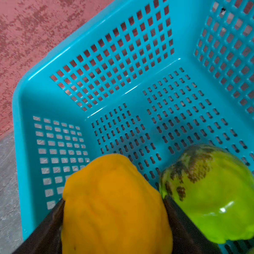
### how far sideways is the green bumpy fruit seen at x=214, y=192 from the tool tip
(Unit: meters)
Approximately 0.074 m right.

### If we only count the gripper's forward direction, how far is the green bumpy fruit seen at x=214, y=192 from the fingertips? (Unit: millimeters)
The green bumpy fruit seen at x=214, y=192: 9 mm.

